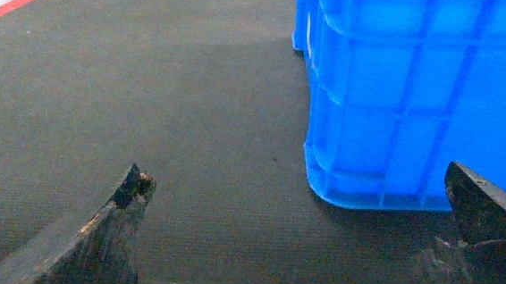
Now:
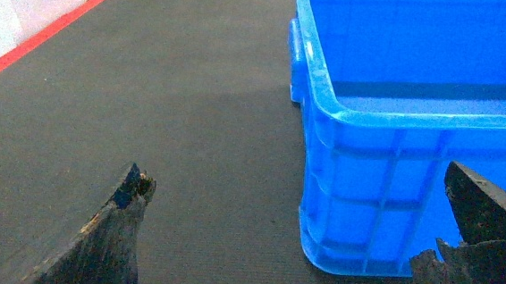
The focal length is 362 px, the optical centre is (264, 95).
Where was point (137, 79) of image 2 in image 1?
[127, 33]
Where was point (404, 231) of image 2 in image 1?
[429, 150]
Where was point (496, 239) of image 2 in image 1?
on the gripper
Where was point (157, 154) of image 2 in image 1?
[146, 97]
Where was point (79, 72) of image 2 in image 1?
[65, 27]
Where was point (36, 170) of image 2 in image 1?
[11, 111]
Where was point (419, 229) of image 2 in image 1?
[447, 148]
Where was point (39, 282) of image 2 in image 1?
on the gripper
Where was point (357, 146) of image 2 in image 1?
[379, 26]
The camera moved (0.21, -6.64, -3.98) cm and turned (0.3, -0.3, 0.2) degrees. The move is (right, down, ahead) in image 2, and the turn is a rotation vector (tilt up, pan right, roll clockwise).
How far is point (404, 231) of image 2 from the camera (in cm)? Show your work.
In image 1: (429, 150)
Lens distortion: small
Corrected for the turn = (429, 150) rotated by (-0.3, 0.3, -0.2) degrees = (432, 151)
Parallax in y = 151 - 231 = -80 px
Pixels from centre = 151 - 95 = 56 px
Depth = (focal length * move down - pixels from centre * move ahead) / parallax = (362 * (-6.64) - 56 * (-3.98)) / (-80) = (-2403.68 - (-222.88)) / (-80) = -2180.8 / (-80) = 27.3 cm
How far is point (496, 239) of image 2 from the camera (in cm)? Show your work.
In image 1: it moves with the camera, so can't triangulate
Depth ≈ 8.0 cm
